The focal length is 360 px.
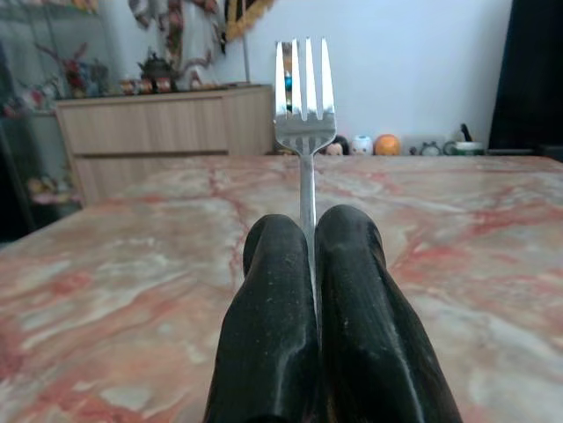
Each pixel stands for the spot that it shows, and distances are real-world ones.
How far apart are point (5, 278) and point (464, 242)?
1.740 feet

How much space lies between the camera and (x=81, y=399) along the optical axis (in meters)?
0.238

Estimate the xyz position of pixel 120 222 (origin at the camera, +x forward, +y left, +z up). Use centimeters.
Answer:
(54.9, 25.0, -2.1)

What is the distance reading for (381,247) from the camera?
3.50 inches

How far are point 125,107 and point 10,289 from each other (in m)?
0.847

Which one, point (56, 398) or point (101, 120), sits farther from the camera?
point (101, 120)

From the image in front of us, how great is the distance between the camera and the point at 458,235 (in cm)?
44.4

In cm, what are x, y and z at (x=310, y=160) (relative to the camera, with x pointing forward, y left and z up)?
(12.6, -0.9, 1.7)

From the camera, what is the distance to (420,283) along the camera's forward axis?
34.8 cm

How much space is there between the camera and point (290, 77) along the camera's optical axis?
15.0cm

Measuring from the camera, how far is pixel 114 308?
335 mm

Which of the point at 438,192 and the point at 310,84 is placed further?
the point at 438,192

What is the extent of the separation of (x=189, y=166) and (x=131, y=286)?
1.760 ft

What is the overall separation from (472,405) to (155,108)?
1083mm

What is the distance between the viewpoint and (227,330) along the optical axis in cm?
6.4

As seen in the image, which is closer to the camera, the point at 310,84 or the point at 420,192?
the point at 310,84

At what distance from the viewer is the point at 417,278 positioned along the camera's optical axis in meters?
0.357

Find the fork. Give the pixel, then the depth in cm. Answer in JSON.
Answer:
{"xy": [305, 132], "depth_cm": 13.4}
